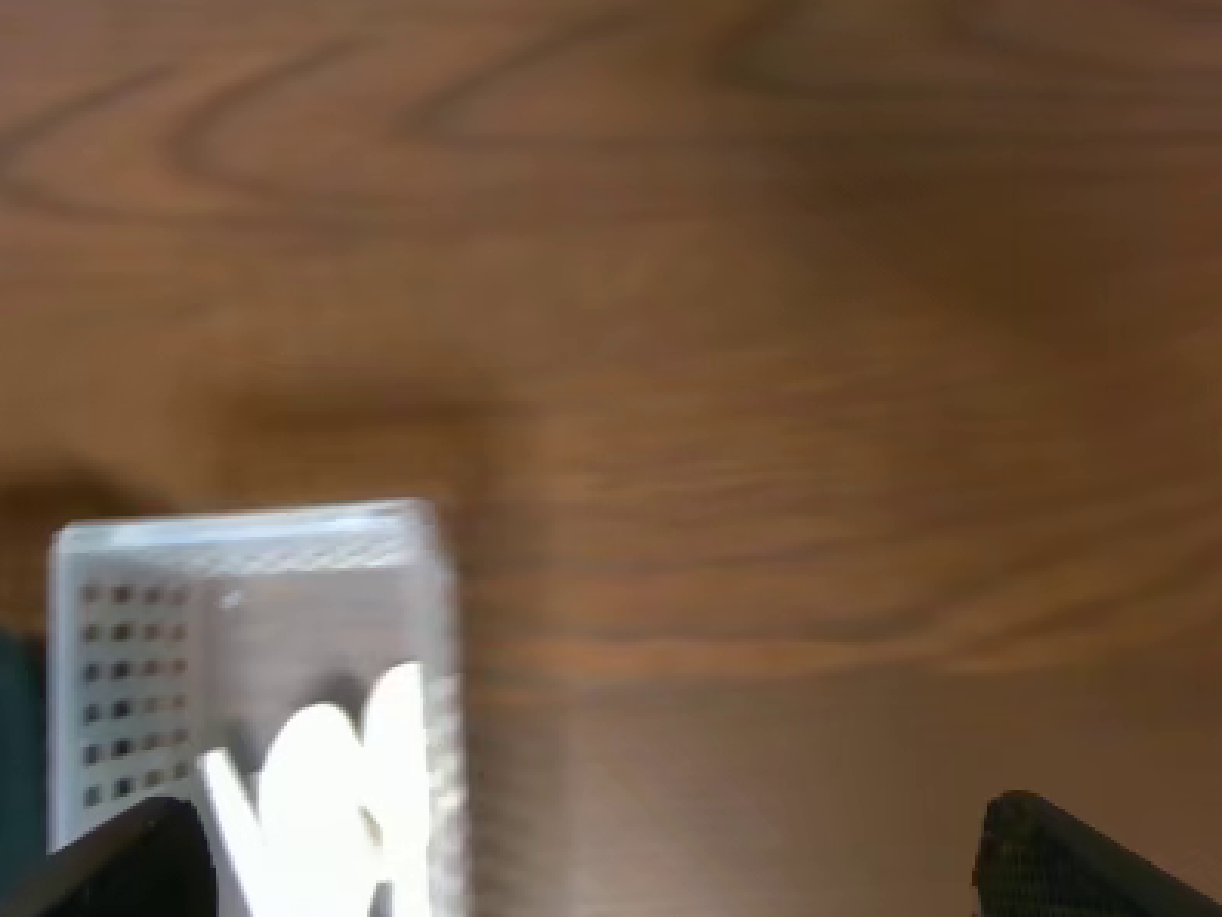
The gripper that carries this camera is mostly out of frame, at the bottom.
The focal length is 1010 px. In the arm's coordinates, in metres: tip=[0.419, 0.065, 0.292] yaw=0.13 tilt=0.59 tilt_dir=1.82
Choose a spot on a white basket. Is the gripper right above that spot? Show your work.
White basket: pixel (217, 609)
Spot straight below the gripper: (636, 718)
Gap right in the image ≈ -0.168 m
Gap up in the image ≈ 0.041 m
Image right, in the arm's axes = (cos(yaw), sin(yaw)) = (cos(0.13), sin(0.13)) = (0.992, 0.130)
Image up, in the arm's axes = (-sin(yaw), cos(yaw)) = (-0.130, 0.992)
Move = gap right * image right + gap up * image up = -0.168 * (0.992, 0.130) + 0.041 * (-0.130, 0.992) = (-0.172, 0.019) m
New position = tip + move = (0.419, 0.065) + (-0.172, 0.019) = (0.247, 0.084) m
Distance to move = sqrt((-0.172)^2 + 0.019^2) = 0.173 m
Lined up (within 0.02 m)? 0.173 >= 0.02, so no
